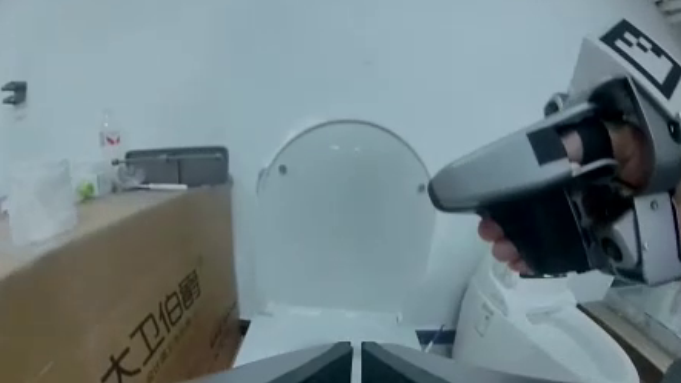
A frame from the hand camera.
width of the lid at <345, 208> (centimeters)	35.9
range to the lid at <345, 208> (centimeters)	45.7
